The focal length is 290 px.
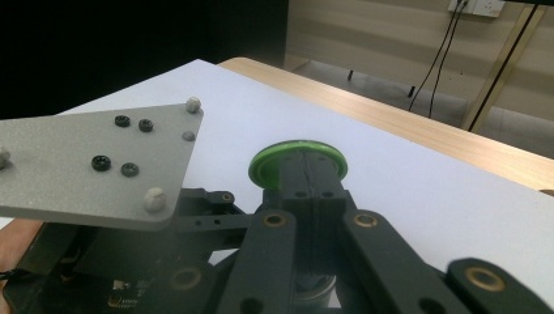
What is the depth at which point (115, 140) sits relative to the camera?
8.3 cm

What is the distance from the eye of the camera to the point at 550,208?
0.260 meters

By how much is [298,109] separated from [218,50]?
0.713m

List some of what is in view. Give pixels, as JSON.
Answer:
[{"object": "round green lid", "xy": [264, 168]}]

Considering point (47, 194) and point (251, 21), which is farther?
point (251, 21)

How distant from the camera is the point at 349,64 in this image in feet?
4.853

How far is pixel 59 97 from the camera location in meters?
0.668

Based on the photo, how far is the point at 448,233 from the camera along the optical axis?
239 millimetres

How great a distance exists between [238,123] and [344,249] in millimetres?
310

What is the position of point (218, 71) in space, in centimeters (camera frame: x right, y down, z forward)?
(-9.9, -14.6, 48.6)

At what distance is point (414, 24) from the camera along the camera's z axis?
1211mm

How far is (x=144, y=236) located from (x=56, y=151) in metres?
0.032

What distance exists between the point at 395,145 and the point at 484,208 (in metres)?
0.107

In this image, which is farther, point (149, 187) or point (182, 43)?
point (182, 43)

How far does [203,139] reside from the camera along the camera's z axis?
340 millimetres

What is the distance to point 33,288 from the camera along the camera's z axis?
0.306ft

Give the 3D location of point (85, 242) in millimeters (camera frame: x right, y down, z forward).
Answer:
(-55, 25, 82)

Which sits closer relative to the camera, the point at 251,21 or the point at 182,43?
the point at 182,43
